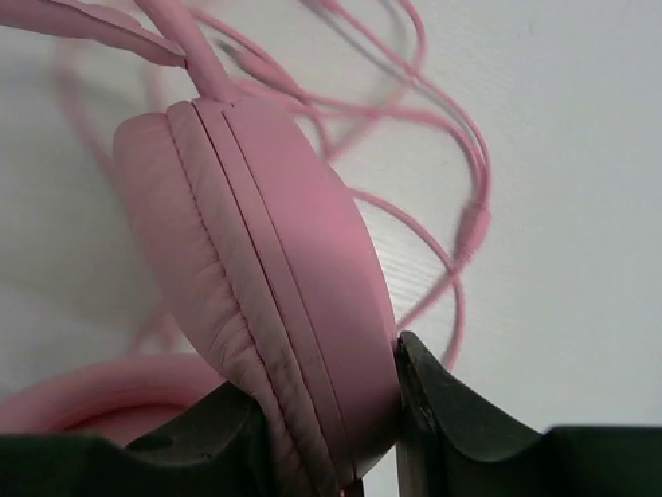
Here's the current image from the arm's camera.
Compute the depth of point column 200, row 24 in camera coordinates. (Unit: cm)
26.5 cm
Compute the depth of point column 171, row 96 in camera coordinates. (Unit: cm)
26.5 cm
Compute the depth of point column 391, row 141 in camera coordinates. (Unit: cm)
29.4 cm
